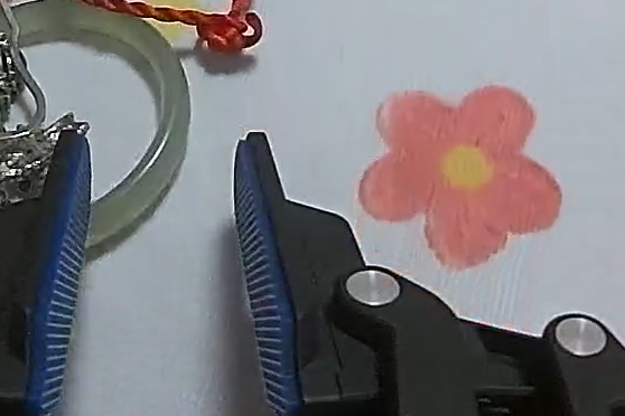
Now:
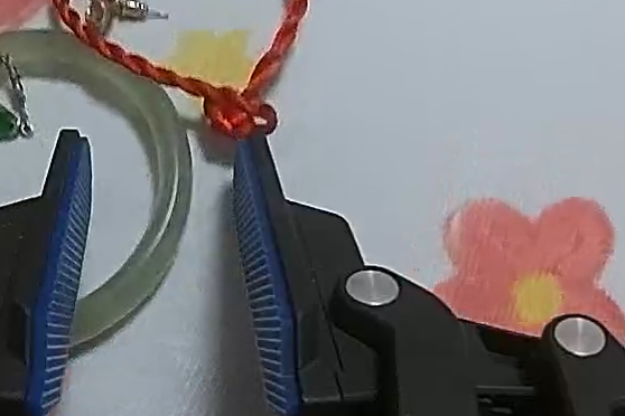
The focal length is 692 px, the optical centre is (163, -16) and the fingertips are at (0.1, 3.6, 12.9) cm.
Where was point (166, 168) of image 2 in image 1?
[165, 96]
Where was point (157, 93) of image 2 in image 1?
[153, 35]
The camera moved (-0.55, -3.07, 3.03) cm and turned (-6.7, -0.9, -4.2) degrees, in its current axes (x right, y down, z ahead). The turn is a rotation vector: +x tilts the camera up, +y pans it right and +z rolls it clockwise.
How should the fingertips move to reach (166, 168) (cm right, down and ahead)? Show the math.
In image 1: (165, 96)
Lens distortion: small
Without the rotation = (165, 96) rotated by (6.7, 0.9, 4.2) degrees = (171, 14)
Disparity in y = 14 - 168 = -154 px
Pixels from centre = 14 - (-16) = 30 px
Depth = (focal length * move down - pixels from centre * move ahead) / disparity = (692 * (-3.07) - 30 * 3.03) / (-154) = (-2124.44 - 90.9) / (-154) = -2215.34 / (-154) = 14.4 cm
Right of the camera = (x - centre x) * depth / focal length = (166 - 163) * 14.4 / 692 = 0.1 cm
Down from the camera = (y - centre y) * depth / focal length = (168 - (-16)) * 14.4 / 692 = 3.8 cm
Offset = (right, down, depth) - fingertips = (0.1, 3.8, 14.4) - (0.1, 3.6, 12.9) = (0.0, 0.2, 1.5) cm
Is that point where the fingertips would close? maybe
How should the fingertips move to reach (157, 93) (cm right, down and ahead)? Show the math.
In image 1: (153, 35)
Lens distortion: small
Without the rotation = (153, 35) rotated by (6.7, 0.9, 4.2) degrees = (163, -46)
Disparity in y = -46 - 93 = -139 px
Pixels from centre = -46 - (-16) = -30 px
Depth = (focal length * move down - pixels from centre * move ahead) / disparity = (692 * (-3.07) - (-30) * 3.03) / (-139) = (-2124.44 - (-90.9)) / (-139) = -2033.54 / (-139) = 14.6 cm
Right of the camera = (x - centre x) * depth / focal length = (157 - 163) * 14.6 / 692 = -0.1 cm
Down from the camera = (y - centre y) * depth / focal length = (93 - (-16)) * 14.6 / 692 = 2.3 cm
Offset = (right, down, depth) - fingertips = (-0.1, 2.3, 14.6) - (0.1, 3.6, 12.9) = (-0.2, -1.3, 1.7) cm
Is that point where the fingertips would close? no
